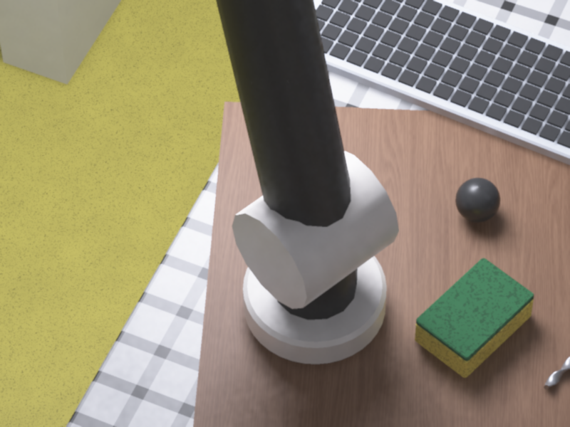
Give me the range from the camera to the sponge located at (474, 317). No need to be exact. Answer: 2.1 meters
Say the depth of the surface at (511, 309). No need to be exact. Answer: 2.1 meters
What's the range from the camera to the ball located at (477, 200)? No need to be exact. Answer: 2.2 meters
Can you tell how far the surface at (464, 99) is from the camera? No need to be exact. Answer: 2.3 meters
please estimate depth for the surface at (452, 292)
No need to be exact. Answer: 2.1 meters
